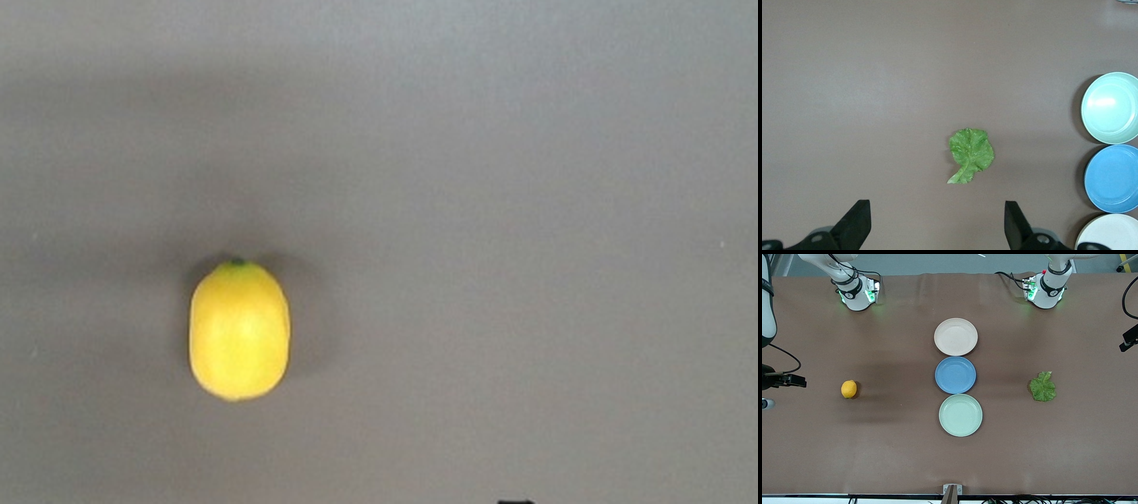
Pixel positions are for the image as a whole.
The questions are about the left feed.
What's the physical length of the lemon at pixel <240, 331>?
about 3.4 inches

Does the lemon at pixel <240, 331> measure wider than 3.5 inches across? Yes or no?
no

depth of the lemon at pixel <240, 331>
about 16.9 inches

